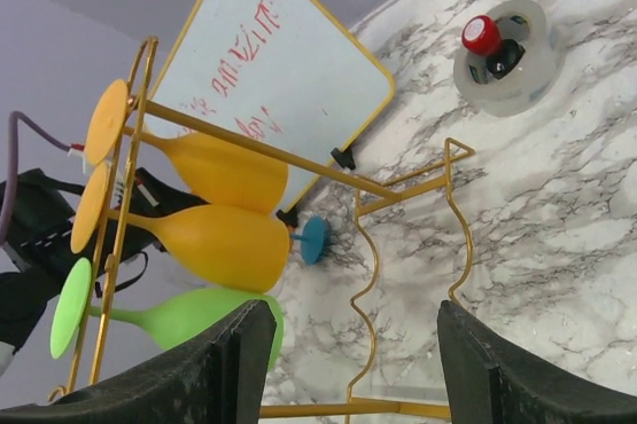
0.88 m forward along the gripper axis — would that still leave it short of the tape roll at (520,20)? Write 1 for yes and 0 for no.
0

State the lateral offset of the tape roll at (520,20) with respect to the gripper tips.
right by 163 mm

